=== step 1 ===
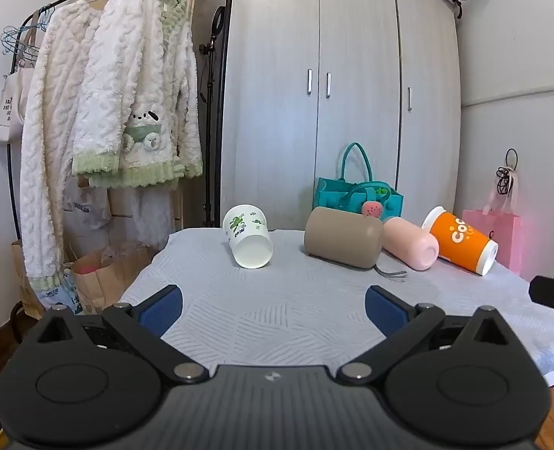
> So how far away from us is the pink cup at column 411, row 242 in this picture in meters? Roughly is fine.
0.39 metres
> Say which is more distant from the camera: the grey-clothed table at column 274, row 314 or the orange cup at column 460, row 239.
The orange cup
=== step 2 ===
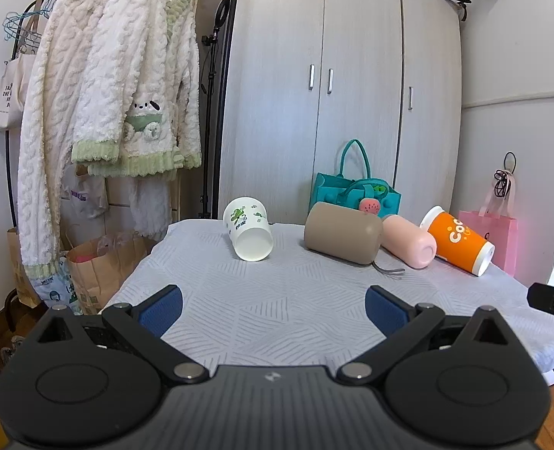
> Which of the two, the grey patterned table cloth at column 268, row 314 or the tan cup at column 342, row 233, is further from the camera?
The tan cup
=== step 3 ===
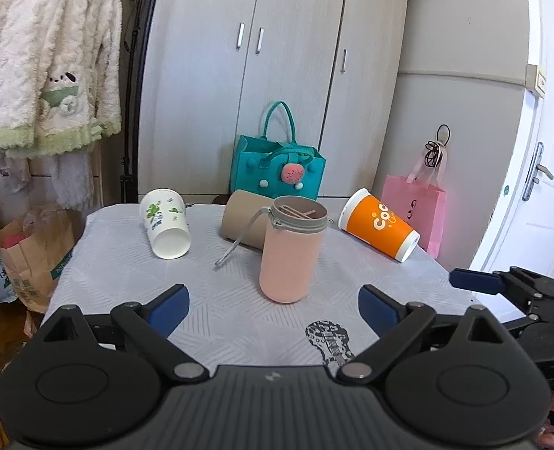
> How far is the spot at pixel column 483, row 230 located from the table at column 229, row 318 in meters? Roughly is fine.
0.86 metres
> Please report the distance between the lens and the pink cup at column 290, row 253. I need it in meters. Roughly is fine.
0.28 metres
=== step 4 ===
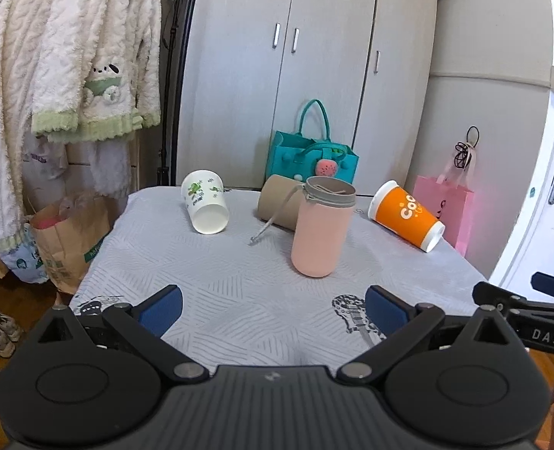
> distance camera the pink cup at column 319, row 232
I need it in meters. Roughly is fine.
0.31 metres
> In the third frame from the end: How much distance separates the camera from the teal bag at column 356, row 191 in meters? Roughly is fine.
0.87 metres
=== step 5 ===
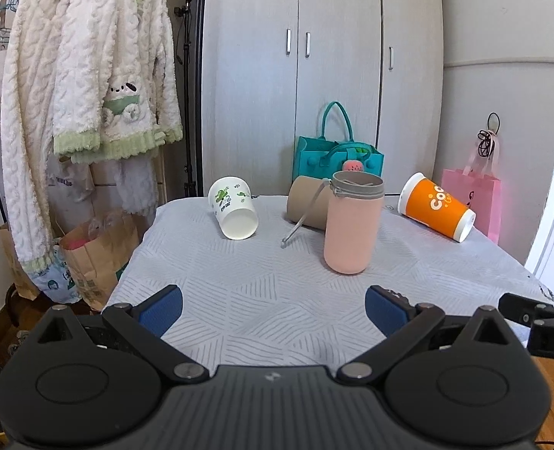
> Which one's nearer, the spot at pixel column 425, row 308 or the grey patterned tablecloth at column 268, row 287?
The spot at pixel column 425, row 308
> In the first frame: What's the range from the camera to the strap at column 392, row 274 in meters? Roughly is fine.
0.37 metres
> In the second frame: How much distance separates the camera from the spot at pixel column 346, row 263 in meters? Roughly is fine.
0.40 metres
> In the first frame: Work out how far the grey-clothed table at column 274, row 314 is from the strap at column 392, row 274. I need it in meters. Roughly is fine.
0.19 metres
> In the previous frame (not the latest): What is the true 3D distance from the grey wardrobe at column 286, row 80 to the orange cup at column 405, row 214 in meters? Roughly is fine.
0.72 metres
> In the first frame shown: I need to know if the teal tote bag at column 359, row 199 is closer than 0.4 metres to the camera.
No
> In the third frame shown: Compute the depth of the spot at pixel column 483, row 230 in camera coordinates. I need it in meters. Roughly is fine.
0.75 metres
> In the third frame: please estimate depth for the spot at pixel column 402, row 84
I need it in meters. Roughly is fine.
1.11 metres
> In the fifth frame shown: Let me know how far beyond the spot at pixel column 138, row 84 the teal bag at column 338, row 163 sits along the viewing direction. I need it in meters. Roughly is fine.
0.28 metres
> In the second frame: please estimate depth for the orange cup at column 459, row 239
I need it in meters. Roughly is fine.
0.40 metres
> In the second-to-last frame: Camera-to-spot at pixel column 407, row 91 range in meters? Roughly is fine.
1.06 metres
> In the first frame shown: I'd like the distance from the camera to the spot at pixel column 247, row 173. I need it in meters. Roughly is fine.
1.01 metres
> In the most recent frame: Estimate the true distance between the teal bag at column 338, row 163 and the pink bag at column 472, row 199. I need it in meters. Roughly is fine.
0.54 metres
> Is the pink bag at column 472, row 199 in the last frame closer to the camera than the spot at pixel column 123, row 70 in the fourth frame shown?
No
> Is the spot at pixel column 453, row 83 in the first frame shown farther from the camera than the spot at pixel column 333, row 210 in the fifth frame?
Yes
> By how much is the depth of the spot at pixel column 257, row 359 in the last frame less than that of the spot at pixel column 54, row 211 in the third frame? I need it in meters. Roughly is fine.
0.58 metres
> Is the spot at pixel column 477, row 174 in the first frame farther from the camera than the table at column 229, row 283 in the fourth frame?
Yes
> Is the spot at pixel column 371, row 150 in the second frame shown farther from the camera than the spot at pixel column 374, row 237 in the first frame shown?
Yes
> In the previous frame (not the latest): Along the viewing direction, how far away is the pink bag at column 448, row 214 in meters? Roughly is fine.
0.92 metres
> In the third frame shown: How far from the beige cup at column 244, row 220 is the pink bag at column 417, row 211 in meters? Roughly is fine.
0.81 metres
